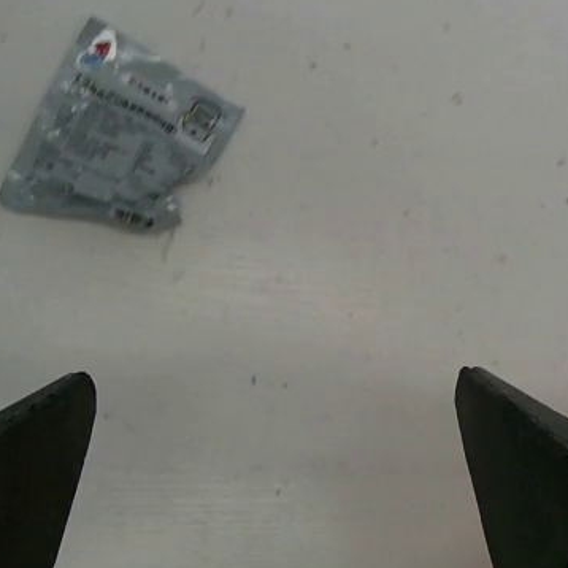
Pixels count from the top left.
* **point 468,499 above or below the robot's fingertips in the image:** below
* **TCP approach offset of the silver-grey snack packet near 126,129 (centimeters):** 18.0
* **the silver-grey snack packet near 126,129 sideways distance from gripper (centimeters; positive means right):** -8.2
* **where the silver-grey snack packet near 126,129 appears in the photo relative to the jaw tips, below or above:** above
